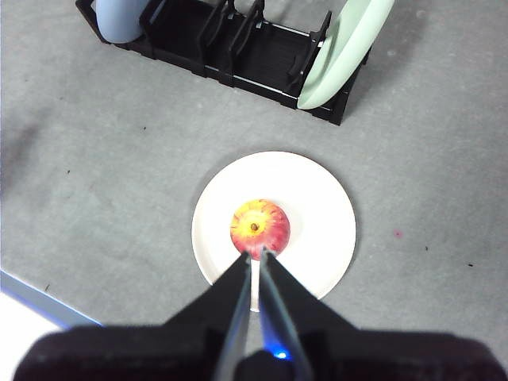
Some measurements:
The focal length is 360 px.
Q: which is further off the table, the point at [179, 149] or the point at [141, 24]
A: point at [141, 24]
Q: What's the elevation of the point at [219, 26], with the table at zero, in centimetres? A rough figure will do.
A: 4
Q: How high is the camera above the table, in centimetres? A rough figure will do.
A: 46
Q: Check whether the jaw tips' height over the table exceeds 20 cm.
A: yes
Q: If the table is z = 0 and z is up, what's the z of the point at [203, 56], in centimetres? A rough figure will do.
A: 4
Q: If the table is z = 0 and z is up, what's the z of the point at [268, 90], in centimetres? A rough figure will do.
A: 2
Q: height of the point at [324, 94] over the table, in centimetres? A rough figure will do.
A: 11
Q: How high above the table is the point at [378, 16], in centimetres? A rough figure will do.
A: 18
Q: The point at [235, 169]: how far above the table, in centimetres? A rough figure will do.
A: 2
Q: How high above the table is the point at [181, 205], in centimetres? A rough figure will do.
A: 0
